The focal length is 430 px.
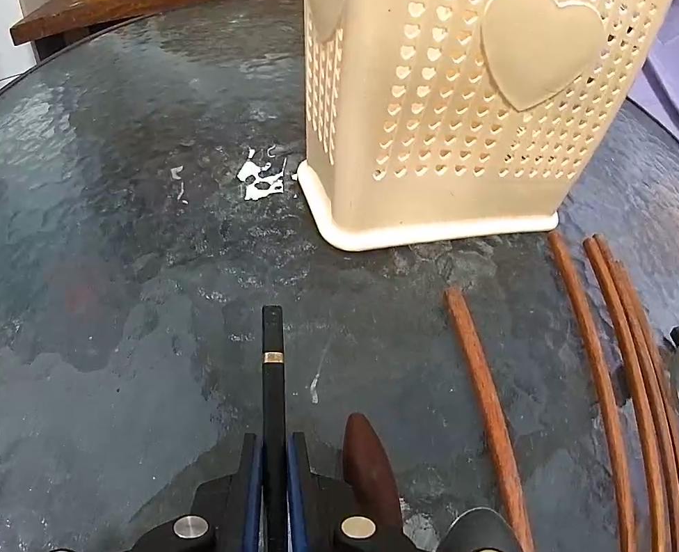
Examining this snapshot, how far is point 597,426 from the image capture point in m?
0.144

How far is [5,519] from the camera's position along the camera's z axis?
3.61 inches

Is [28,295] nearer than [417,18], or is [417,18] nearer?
[417,18]

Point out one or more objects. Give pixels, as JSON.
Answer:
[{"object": "black chopstick", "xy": [272, 355]}]

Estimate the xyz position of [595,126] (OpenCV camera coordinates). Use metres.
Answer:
(0.116, -0.070, 0.159)

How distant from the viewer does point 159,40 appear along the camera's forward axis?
337 mm

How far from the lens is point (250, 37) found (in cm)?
34.2

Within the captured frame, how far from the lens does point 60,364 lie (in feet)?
0.433

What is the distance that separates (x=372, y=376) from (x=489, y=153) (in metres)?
0.097

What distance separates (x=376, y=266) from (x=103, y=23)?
2.116 feet

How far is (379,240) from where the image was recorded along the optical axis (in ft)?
0.591

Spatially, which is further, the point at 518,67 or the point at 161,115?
the point at 161,115

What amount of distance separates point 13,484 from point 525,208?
9.65 inches

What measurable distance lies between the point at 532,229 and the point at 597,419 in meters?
0.099

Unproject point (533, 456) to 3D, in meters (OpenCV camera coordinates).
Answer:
(0.073, 0.061, 0.134)

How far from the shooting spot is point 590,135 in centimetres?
16.3

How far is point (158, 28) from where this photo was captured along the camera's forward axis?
0.362 m

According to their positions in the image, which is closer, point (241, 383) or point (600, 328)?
point (241, 383)
